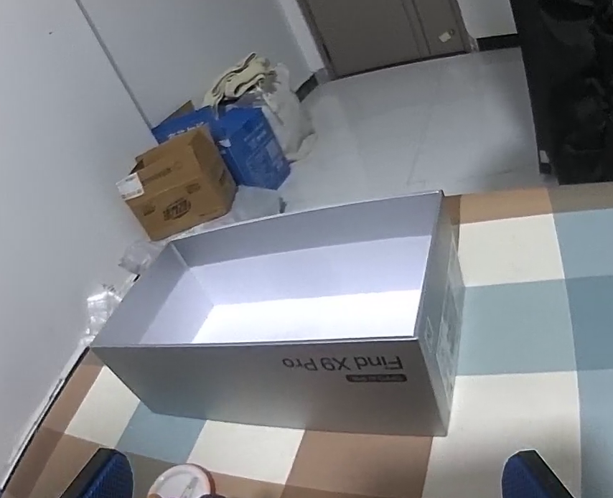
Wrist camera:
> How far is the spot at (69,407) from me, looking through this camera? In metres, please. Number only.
0.289
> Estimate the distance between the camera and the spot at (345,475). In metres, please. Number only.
0.172
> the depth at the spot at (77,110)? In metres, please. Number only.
1.126
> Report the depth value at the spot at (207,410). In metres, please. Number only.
0.223
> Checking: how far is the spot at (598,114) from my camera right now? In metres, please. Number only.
0.357
